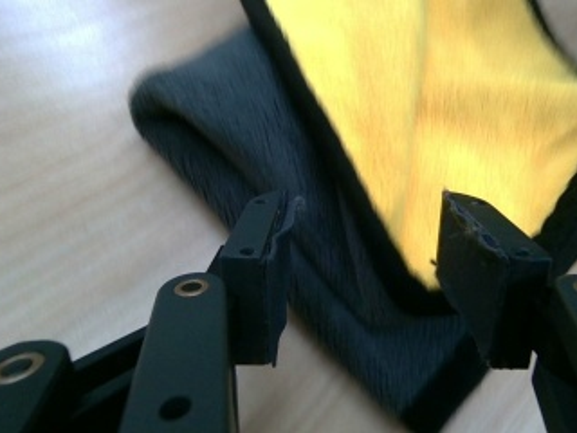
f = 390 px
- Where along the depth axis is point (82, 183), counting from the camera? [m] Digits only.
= 0.146
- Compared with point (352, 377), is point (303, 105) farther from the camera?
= Yep.
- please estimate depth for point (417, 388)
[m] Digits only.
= 0.116
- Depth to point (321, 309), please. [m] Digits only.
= 0.126
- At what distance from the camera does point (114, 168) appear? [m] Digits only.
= 0.150
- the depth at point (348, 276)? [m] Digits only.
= 0.132
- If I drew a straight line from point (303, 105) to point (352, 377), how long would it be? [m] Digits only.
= 0.100
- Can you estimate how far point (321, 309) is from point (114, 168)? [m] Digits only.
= 0.091
